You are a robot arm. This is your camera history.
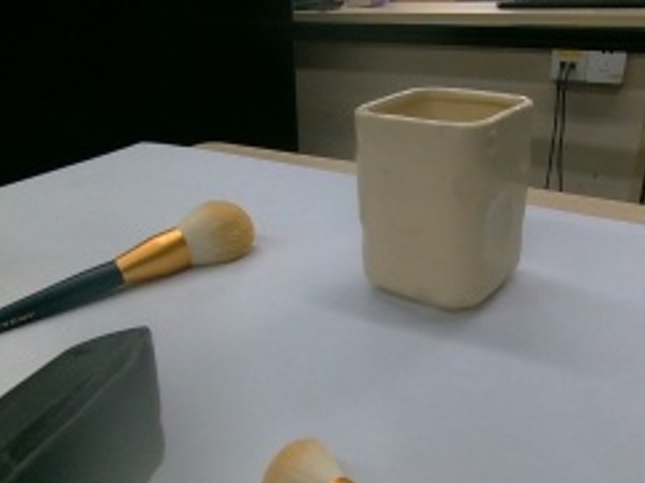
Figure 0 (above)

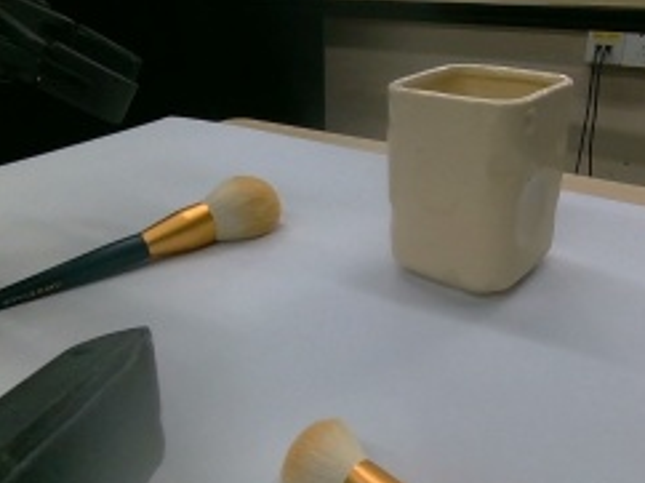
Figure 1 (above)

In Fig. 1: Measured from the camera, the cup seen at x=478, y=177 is 0.287 metres away.
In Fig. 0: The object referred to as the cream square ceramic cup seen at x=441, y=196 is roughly 0.136 metres long.
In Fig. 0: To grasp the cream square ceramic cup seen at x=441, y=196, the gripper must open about 0.097 metres.
